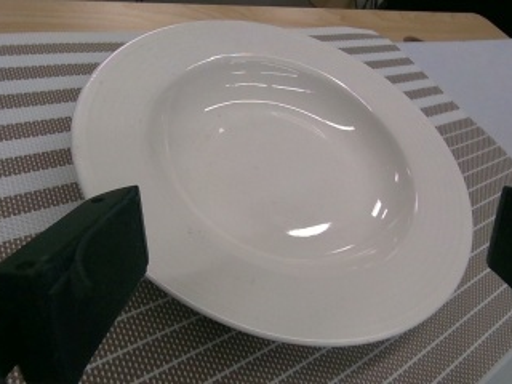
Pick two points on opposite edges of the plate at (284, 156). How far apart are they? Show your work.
True span: about 19.9 cm
Edges: (84, 88), (460, 276)
Span in pixels = sqrt((460 - 84)^2 + (276 - 88)^2) = 420 px
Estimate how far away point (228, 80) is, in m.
0.22
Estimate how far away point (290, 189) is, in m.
0.20
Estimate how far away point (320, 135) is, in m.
0.24
